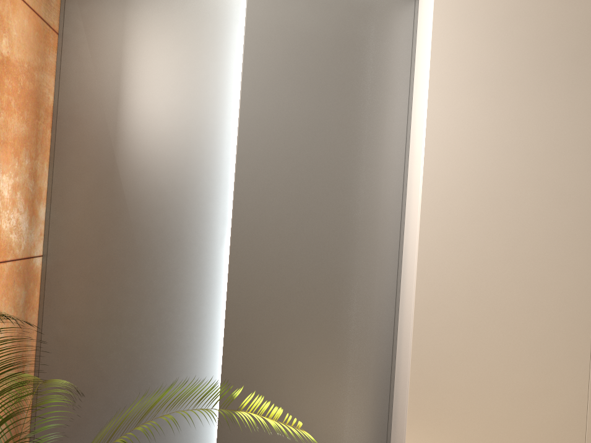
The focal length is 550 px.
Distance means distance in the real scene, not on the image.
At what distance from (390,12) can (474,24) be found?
0.39 m

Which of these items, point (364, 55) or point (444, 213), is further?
point (364, 55)

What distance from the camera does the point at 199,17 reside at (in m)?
2.46

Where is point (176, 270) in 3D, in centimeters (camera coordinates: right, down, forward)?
(-53, 22, 245)

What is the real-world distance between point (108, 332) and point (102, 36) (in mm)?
1304

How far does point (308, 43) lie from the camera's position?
241 cm

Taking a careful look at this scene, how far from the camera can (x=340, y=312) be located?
2458 mm

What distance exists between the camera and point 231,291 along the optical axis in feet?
7.66

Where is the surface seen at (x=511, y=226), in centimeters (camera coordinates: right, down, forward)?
(93, 2, 234)

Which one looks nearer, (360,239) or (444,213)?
(444,213)

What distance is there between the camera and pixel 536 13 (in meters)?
2.35

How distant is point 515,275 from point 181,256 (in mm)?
1458

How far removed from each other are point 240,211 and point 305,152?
0.39 m

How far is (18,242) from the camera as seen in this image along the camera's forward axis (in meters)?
2.15

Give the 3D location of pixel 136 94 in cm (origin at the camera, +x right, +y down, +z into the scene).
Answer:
(-70, -56, 244)

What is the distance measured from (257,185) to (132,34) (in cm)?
88

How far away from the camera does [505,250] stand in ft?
7.67

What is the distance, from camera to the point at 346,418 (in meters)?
2.47

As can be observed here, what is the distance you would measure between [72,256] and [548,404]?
2165 mm

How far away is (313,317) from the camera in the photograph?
7.96 ft
